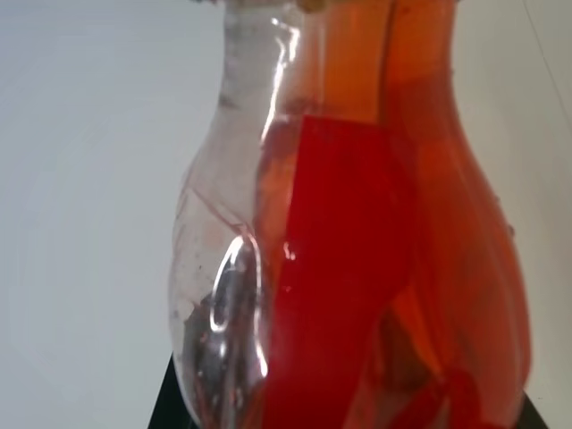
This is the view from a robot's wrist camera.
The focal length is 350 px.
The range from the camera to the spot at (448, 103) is 222 millimeters.
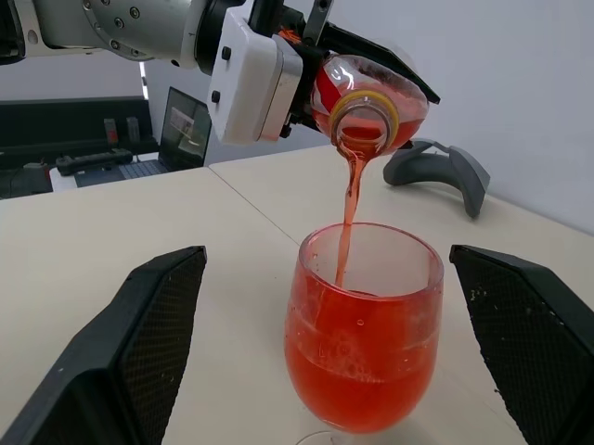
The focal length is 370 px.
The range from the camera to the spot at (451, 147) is 551 millimeters.
